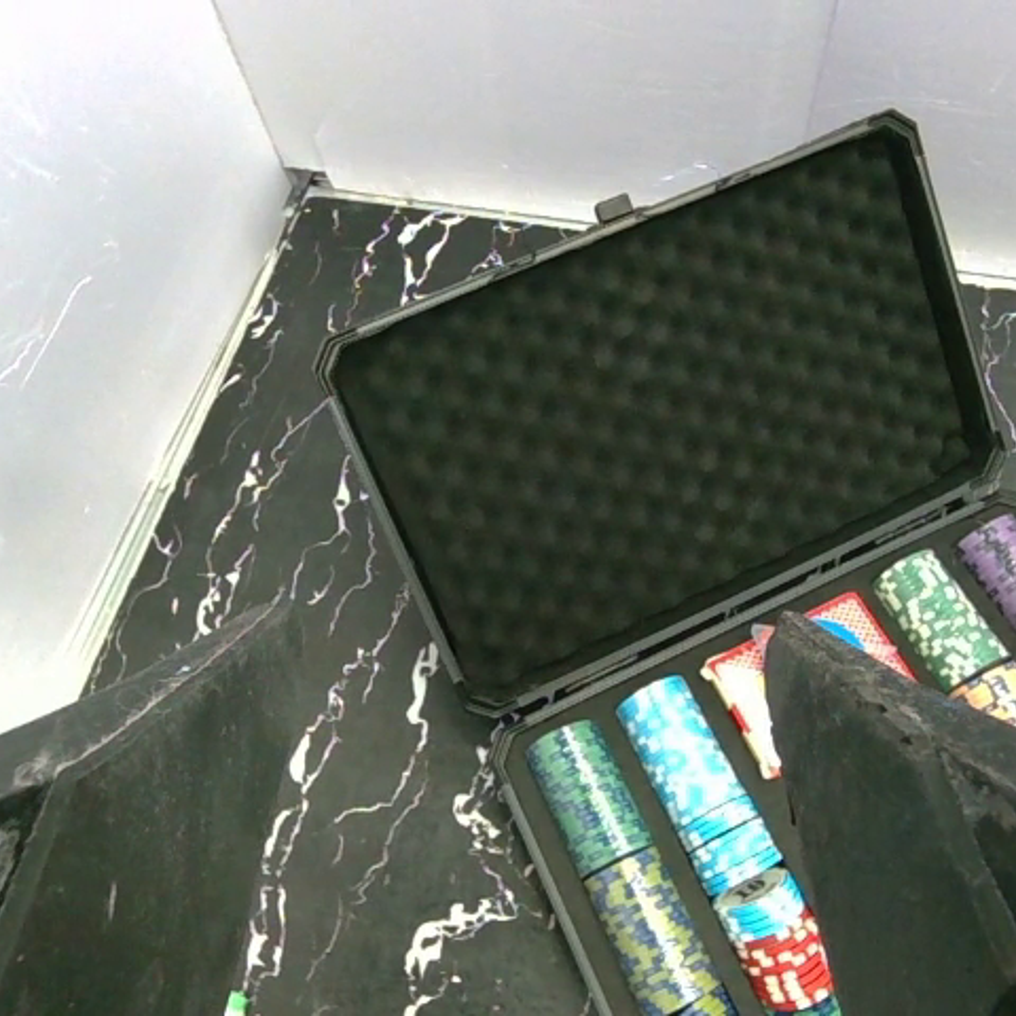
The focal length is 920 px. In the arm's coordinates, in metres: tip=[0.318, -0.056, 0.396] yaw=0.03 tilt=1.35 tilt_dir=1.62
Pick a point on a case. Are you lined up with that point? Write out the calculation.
Case: at (667, 424)
Where the gripper would land if it went straight down: (576, 864)
Error right in the image ≈ 0.052 m
Error up in the image ≈ 0.216 m
Image right, in the arm's axes = (cos(yaw), sin(yaw)) = (cos(0.03), sin(0.03)) = (1.000, 0.030)
Image up, in the arm's axes = (-sin(yaw), cos(yaw)) = (-0.030, 1.000)
Move = error right × image right + error up × image up = 0.052 × (1.000, 0.030) + 0.216 × (-0.030, 1.000) = (0.046, 0.218) m
New position = tip + move = (0.318, -0.056) + (0.046, 0.218) = (0.364, 0.162) m
Distance to move = √(0.046² + 0.218²) = 0.223 m
Lined up (within 0.02 m)? 0.223 ≥ 0.02, so no
